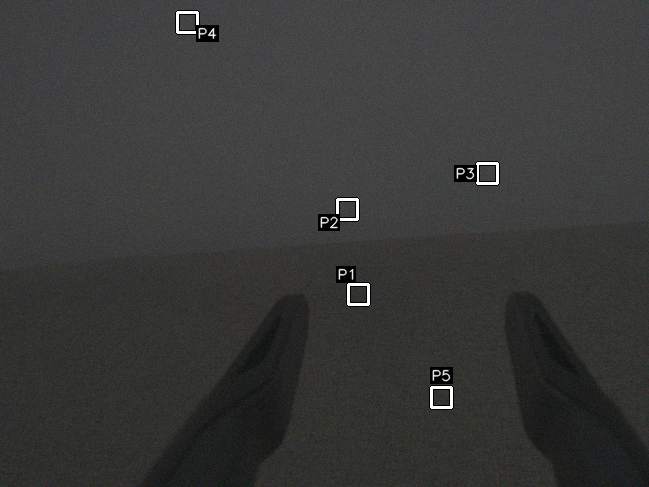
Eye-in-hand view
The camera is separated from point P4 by 53.9 cm.
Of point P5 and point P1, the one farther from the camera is point P1.
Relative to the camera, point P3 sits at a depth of 55.2 cm.
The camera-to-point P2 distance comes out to 61.2 cm.
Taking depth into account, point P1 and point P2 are 25.6 cm apart.
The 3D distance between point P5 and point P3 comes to 35.4 cm.
